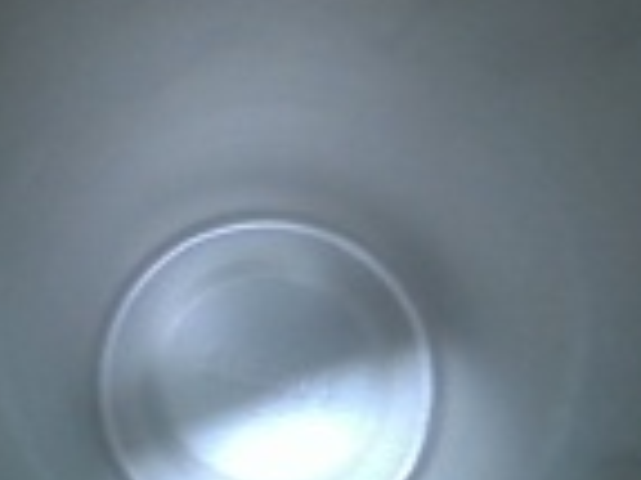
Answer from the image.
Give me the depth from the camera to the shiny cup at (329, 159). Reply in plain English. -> Close to 14.4 cm.
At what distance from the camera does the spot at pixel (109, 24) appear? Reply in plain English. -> It's about 11.1 cm away.
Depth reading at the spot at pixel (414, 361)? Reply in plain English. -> Approximately 15.4 cm.
